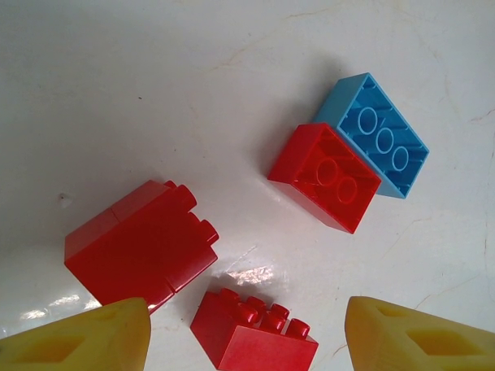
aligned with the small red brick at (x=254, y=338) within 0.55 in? nope
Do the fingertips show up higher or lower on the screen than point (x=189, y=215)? lower
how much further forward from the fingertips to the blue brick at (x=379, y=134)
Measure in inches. roughly 3.6 in
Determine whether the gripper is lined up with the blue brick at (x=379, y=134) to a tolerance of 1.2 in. nope
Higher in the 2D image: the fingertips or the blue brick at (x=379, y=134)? the blue brick at (x=379, y=134)
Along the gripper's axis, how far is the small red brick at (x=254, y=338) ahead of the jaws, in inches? roughly 0.8 in
